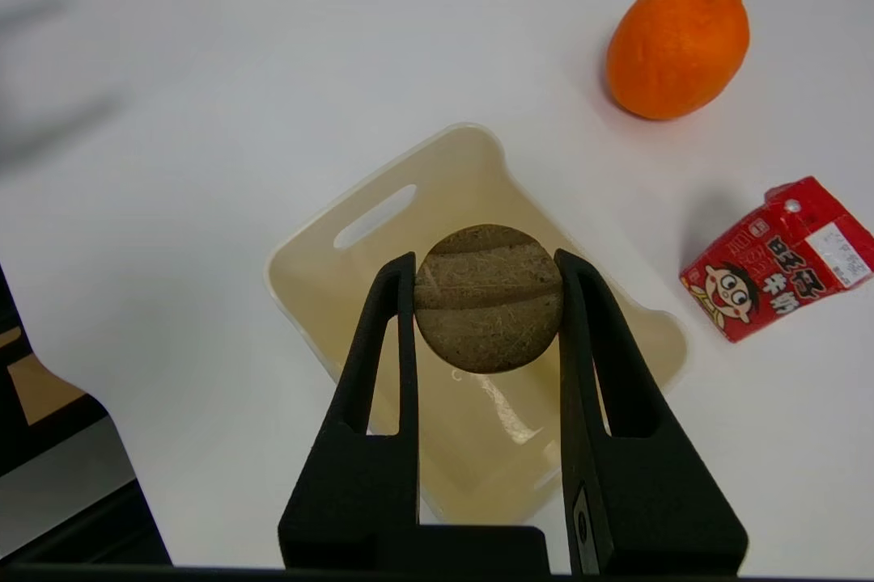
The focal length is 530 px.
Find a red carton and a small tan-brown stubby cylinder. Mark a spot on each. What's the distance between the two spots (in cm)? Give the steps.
Red carton: pixel (787, 259), depth ≈ 22.7 cm
Small tan-brown stubby cylinder: pixel (489, 300), depth ≈ 10.8 cm
Offset in the image plane ≈ 14.3 cm
Depth offset = 22.7 - 10.8 = 11.9 cm
Total distance = √(offset in the image plane² + depth offset²) = √(14.3² + 11.9²) = 18.6 cm
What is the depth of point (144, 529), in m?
0.360
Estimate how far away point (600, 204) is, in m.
0.323
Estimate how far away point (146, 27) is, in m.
0.368
